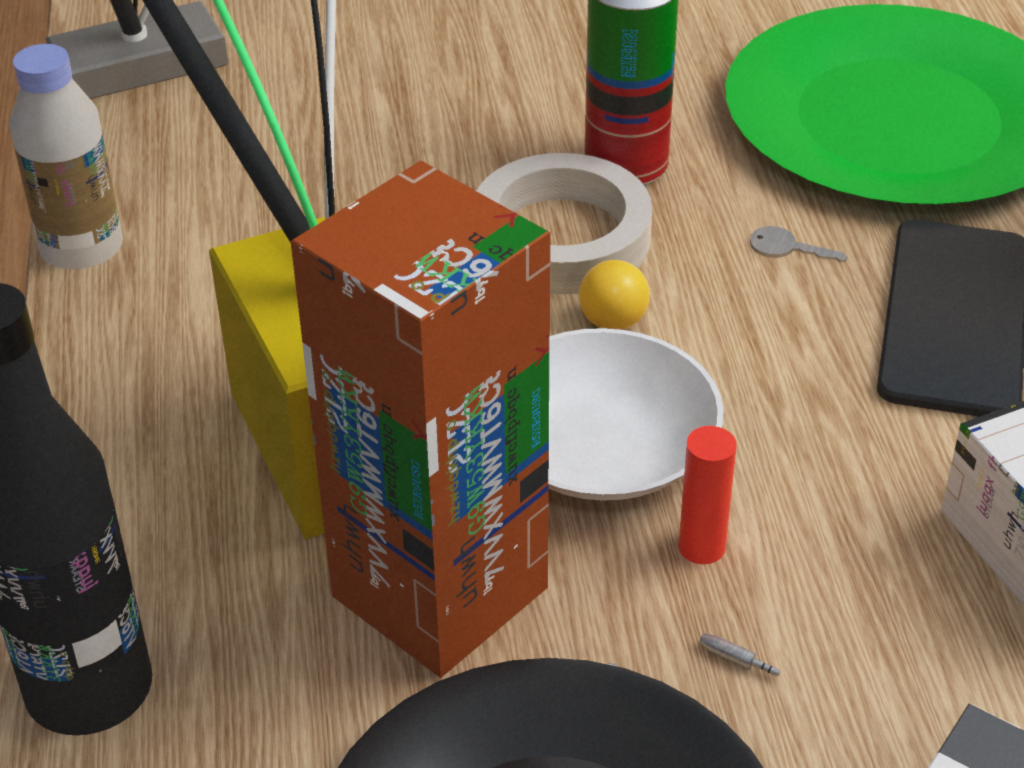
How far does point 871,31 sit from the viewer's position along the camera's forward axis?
1234 mm

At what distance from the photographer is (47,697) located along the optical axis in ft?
2.65

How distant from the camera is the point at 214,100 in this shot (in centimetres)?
85.1

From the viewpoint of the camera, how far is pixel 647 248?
3.525ft

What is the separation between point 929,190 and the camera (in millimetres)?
1099

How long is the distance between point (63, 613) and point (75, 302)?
32.2 cm

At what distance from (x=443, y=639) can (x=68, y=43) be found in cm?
57.5

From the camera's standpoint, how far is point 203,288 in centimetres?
105.7

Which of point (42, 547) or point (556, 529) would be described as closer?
point (42, 547)

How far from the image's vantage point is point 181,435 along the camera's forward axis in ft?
3.17

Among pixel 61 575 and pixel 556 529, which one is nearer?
pixel 61 575

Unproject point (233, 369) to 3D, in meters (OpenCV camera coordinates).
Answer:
(-0.148, -0.008, 0.957)

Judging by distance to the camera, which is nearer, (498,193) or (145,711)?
(145,711)

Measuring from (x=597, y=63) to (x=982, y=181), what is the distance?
24.9cm

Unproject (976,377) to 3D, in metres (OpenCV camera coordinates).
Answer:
(0.253, -0.004, 0.983)

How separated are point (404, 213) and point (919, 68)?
58.4cm

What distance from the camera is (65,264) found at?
1.07m
